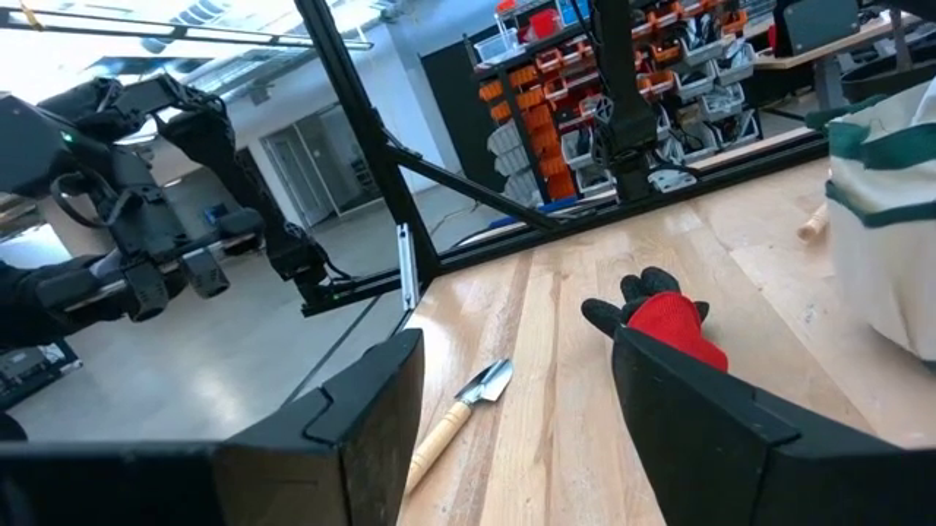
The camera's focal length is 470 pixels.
[request] Is the gripper currently to the right of the gloves near (661, 317), so that it must move left?
[reply] no
[request] Need to align with the trowel near (461, 402): what's my horizontal and vertical correction?
[reply] 1.9 centimeters left, 20.8 centimeters down
[request] Teleop check — nudging the hand 50 centimeters forward, would it still be short of the gloves near (661, 317)?
[reply] no
[request] Would the hand remain short of the trowel near (461, 402) following a 50 centimeters forward move along its axis?
[reply] no
